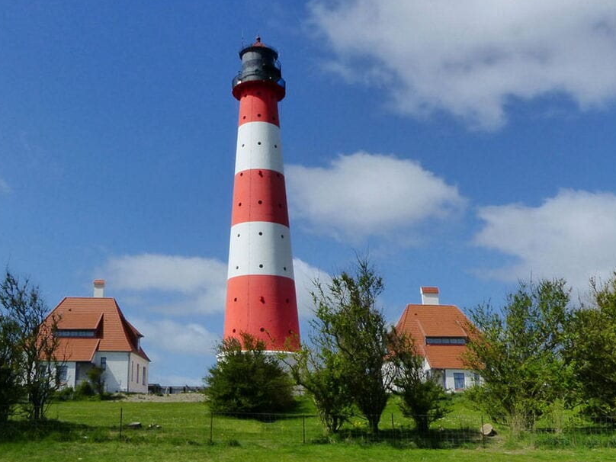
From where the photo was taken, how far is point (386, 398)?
23.3 metres

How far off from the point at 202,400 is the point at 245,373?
1017 centimetres

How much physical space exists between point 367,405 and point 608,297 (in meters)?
11.2

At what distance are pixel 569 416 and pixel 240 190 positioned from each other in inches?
840

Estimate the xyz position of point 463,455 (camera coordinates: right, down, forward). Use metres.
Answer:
(4.38, 6.37, 20.16)

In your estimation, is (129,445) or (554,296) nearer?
(129,445)

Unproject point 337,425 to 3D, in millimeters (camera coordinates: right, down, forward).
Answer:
(953, 6420, 23160)

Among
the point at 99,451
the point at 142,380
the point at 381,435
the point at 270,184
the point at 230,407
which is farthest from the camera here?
the point at 142,380

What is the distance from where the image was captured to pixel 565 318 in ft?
85.7

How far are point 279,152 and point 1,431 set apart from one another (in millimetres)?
24391

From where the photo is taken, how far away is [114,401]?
39.6m

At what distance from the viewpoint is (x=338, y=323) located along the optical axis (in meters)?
23.6

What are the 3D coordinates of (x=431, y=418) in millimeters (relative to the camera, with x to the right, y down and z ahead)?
(3970, 6087, 22951)

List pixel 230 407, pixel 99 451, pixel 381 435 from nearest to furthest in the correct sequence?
pixel 99 451, pixel 381 435, pixel 230 407

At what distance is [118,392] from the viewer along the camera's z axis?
45351mm

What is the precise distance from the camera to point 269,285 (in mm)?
38719

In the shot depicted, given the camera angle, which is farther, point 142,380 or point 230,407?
point 142,380

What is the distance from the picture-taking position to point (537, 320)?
25775 millimetres

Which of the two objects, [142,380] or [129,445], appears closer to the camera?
[129,445]

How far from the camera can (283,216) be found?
40.1 meters

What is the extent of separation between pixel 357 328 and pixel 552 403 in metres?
7.27

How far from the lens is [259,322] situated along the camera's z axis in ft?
125

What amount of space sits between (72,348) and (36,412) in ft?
77.5
